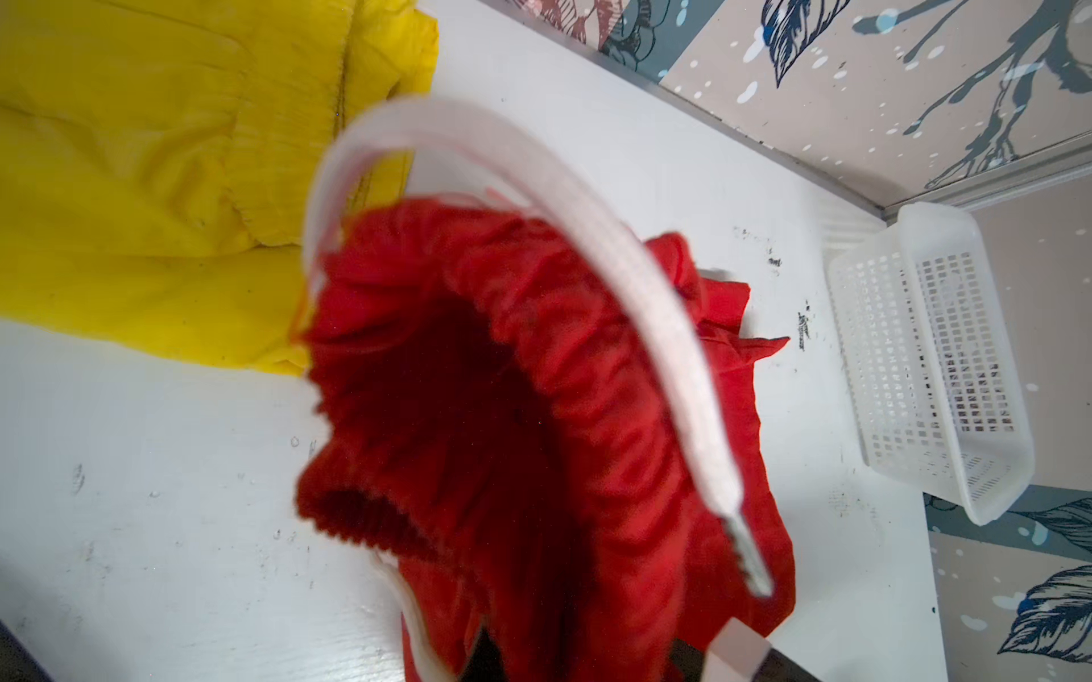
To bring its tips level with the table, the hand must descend 190 millimeters.
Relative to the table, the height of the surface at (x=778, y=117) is 16 millimeters.
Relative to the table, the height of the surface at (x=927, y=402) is 90 millimeters.
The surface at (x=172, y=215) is 42 millimeters above the table.
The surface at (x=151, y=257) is 24 millimeters above the table.
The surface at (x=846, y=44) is 111 millimeters above the table.
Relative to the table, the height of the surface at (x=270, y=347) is 23 millimeters.
